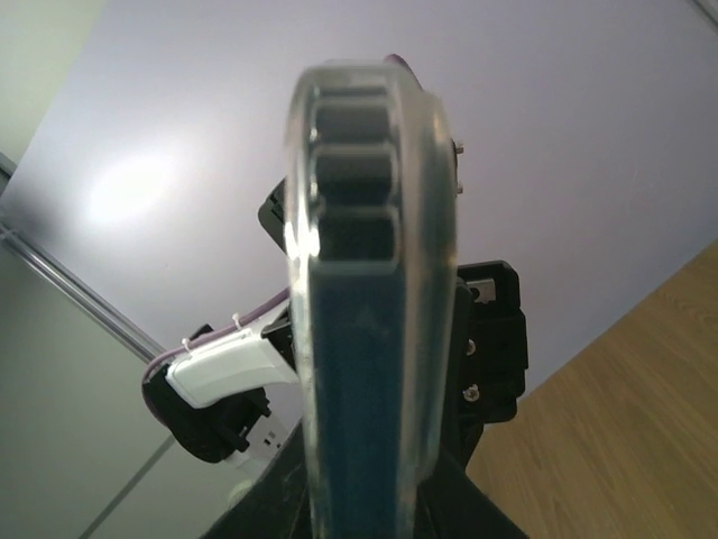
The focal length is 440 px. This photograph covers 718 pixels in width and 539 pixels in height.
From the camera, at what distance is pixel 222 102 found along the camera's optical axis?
2.335 ft

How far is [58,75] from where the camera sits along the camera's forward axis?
74.4 cm

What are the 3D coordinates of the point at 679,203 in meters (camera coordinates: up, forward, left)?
(0.105, 0.674, -0.494)

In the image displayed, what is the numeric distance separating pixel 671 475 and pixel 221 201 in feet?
2.37

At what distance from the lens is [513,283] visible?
0.640 ft

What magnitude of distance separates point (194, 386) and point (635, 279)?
26.85 inches

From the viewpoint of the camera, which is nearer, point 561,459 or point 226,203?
point 561,459

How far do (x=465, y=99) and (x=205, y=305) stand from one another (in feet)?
1.91

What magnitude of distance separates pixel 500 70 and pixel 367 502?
0.71 metres

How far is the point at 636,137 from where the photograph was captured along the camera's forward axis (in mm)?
655

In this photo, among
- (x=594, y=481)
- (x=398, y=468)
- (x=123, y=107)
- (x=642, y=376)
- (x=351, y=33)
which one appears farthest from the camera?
(x=123, y=107)

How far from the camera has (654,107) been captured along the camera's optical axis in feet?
2.10

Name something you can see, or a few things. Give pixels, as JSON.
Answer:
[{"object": "clear case", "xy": [294, 225]}]

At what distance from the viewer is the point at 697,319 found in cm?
55.1

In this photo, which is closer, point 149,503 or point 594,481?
point 594,481

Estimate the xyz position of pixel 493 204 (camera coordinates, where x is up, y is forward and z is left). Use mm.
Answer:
(107, 708, -213)

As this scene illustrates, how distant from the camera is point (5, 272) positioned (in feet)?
2.79

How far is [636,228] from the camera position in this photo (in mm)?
691
